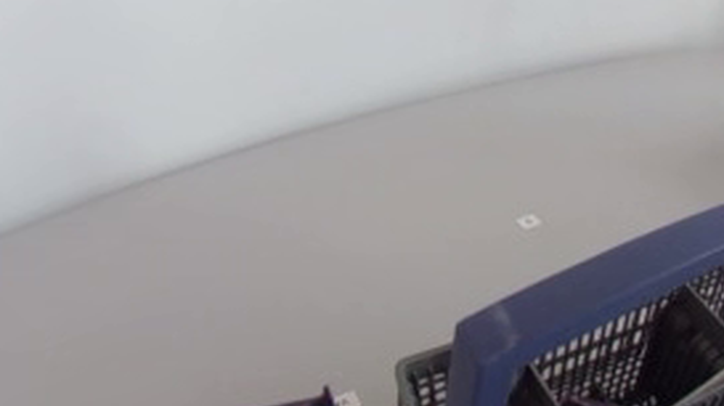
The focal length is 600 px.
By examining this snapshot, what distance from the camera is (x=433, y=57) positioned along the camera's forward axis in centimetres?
71.7

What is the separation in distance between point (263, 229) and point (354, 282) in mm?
119

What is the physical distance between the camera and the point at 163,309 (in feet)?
1.579

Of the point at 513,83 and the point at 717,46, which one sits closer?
the point at 513,83

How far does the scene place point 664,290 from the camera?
0.492ft

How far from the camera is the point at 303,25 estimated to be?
2.121 ft

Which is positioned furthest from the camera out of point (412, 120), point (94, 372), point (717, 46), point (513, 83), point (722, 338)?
point (717, 46)

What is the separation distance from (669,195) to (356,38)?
381mm

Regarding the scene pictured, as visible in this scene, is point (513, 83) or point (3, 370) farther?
point (513, 83)

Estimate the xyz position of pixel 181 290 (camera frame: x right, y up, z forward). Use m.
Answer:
(-0.156, -0.072, 0.497)

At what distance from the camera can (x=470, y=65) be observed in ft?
2.428

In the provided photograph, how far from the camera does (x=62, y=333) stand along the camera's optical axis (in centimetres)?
47.2

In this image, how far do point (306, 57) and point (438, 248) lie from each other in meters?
0.294

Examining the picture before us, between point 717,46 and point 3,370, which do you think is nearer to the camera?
point 3,370

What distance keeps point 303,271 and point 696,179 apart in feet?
1.284

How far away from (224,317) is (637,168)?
16.49 inches

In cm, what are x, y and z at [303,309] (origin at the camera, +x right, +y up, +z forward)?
(-4.6, -8.1, 46.0)

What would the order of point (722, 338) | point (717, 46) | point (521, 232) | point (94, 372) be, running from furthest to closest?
point (717, 46)
point (521, 232)
point (94, 372)
point (722, 338)

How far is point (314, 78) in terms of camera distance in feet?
2.237

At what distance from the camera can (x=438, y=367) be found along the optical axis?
0.255 meters

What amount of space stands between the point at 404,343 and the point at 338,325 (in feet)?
0.178

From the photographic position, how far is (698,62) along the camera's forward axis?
770mm

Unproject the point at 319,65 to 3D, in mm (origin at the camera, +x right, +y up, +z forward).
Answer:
(-50, 157, 675)
